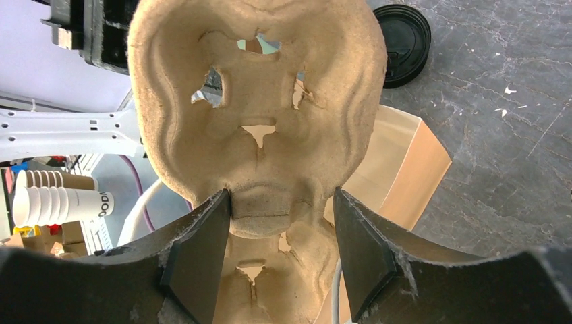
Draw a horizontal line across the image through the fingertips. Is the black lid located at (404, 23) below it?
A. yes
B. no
B. no
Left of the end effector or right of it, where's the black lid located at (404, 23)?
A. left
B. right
B. right
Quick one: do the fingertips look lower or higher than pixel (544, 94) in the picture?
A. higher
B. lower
B. lower
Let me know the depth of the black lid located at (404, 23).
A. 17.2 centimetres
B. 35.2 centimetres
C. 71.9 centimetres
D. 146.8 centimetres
B. 35.2 centimetres
